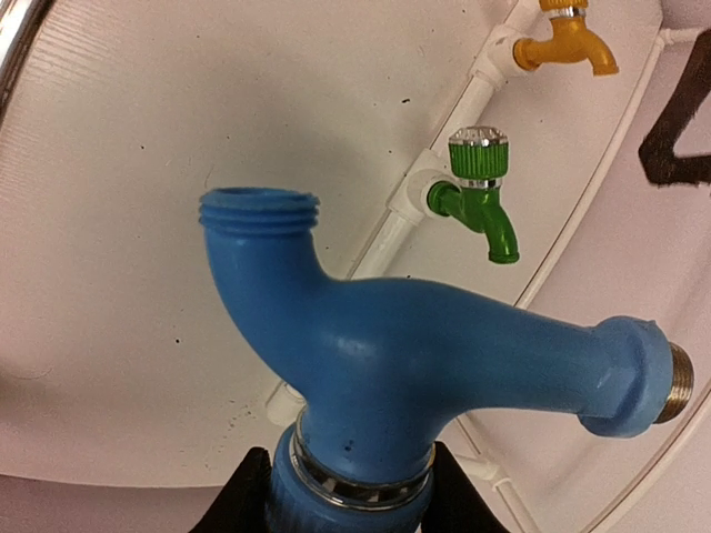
Question: Taking the spot at (168, 310) as the closer one, how much farther is the spot at (582, 495)?
Answer: About 19.3 cm.

Question: Taking the spot at (408, 475) as the closer one, how much farther is the spot at (282, 101)?
Answer: About 17.6 cm.

Question: Taking the spot at (140, 310) as the closer one, how much farther is the spot at (512, 220)?
Answer: About 21.7 cm.

